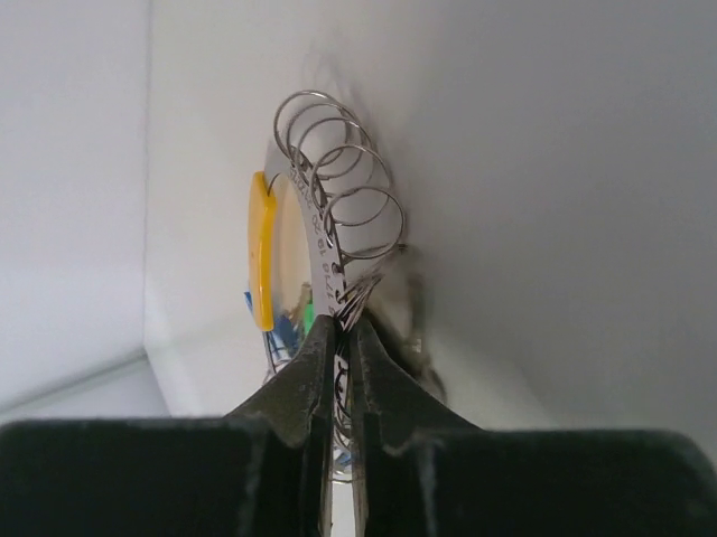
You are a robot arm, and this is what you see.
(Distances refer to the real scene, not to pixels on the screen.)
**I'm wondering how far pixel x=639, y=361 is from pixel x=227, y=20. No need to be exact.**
That's roughly 196 millimetres.

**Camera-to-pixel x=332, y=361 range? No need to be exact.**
It's about 103 millimetres away.

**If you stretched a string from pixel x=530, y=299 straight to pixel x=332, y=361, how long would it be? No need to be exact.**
Roughly 47 millimetres in a straight line.

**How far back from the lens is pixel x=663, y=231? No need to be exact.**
Depth: 83 millimetres.

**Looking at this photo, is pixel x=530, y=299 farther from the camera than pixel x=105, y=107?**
Nope.

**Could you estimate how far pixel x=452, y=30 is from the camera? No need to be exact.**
Pixel x=452, y=30 sits about 108 millimetres away.

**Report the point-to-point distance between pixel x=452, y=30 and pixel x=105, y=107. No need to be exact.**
About 275 millimetres apart.

